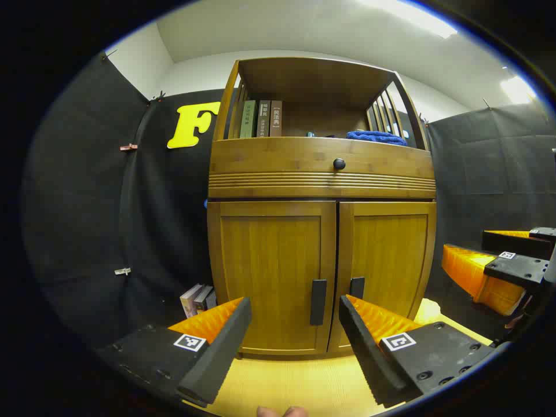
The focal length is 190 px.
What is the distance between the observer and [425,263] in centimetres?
36.0

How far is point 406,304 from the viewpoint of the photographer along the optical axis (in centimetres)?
36.3

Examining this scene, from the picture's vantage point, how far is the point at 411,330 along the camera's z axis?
0.199 feet

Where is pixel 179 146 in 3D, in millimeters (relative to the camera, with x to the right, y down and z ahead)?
(-520, -362, 818)

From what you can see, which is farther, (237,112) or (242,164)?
(237,112)

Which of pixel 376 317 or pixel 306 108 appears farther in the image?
pixel 306 108

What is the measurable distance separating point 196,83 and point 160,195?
85.6 cm

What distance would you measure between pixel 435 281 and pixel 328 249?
106.0 centimetres

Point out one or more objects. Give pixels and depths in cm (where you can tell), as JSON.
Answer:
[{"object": "folded blue cloth", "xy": [377, 137], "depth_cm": 45.4}, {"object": "open shelf", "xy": [261, 118], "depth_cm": 61.5}, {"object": "round black knob", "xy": [338, 164], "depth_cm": 36.2}, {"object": "pale yellow wooden floor", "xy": [295, 384]}]

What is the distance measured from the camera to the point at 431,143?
0.958 m

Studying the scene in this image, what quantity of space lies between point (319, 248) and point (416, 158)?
364mm

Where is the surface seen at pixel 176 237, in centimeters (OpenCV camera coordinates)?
(-51.4, 16.0, 82.8)

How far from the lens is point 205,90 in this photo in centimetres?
86.3

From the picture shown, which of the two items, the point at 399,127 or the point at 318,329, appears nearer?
the point at 318,329

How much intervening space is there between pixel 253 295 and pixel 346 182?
14.35 inches

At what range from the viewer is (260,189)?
0.390 m

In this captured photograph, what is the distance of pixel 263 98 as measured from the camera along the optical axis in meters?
0.725

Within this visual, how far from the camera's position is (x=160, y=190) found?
81.2 centimetres
